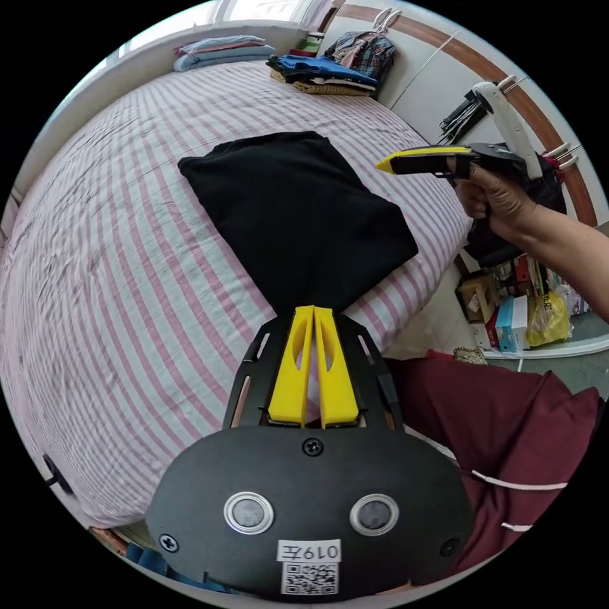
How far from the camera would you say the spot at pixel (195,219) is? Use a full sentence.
By my estimate, the spot at pixel (195,219) is 22.7 centimetres from the camera.

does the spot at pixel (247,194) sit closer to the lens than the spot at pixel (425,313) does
Yes

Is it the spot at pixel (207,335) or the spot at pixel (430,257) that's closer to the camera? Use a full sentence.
Depth-wise, of the spot at pixel (207,335) and the spot at pixel (430,257), the nearer is the spot at pixel (207,335).

